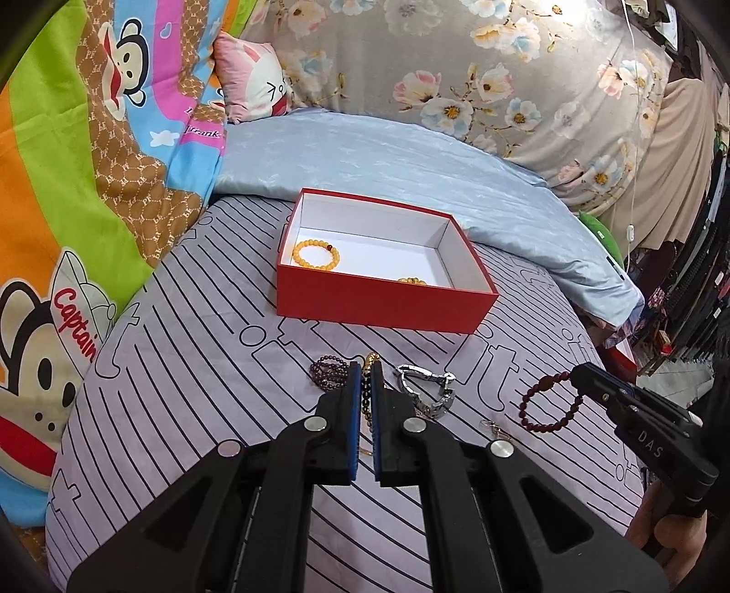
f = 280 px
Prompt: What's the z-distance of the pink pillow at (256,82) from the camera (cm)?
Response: approx. 66.5 centimetres

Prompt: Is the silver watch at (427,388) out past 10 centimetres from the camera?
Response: yep

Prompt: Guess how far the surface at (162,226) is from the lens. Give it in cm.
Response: approx. 34.8 centimetres

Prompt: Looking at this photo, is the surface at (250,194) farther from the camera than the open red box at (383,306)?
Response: yep

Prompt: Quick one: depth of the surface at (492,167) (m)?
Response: approx. 0.962 metres

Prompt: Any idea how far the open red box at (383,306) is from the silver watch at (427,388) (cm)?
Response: approx. 9.0 centimetres

